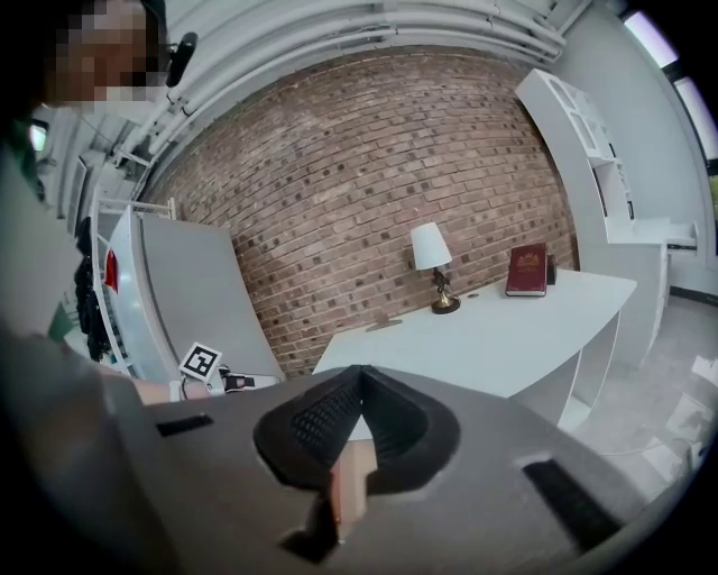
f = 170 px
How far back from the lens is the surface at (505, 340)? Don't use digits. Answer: thirty-seven centimetres
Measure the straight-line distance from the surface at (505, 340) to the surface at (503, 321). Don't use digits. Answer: ten centimetres
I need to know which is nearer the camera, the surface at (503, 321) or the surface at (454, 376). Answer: the surface at (454, 376)
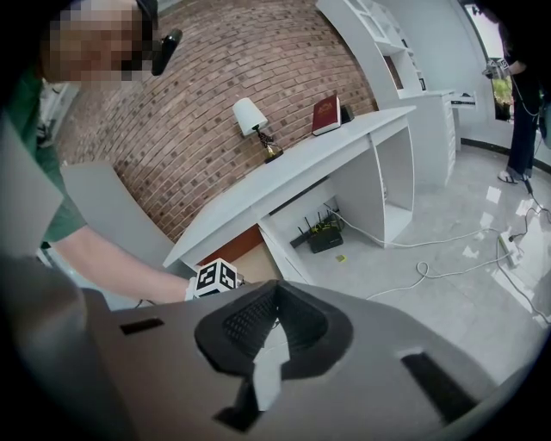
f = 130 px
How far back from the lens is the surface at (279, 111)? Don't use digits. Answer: seventy-three centimetres
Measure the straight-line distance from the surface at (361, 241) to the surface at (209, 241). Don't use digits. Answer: ninety-two centimetres
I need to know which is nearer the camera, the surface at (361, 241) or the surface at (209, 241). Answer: the surface at (209, 241)
